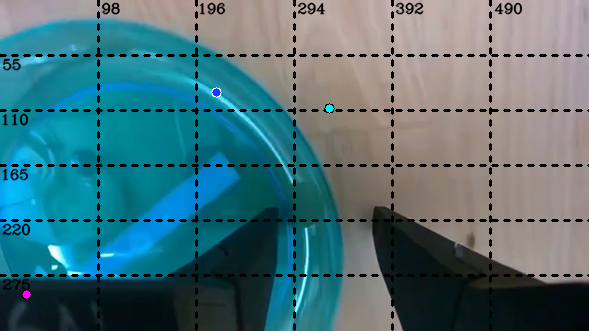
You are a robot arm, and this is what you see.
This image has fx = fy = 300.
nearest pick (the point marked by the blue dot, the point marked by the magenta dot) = point marked by the magenta dot
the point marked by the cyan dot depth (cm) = 10.5
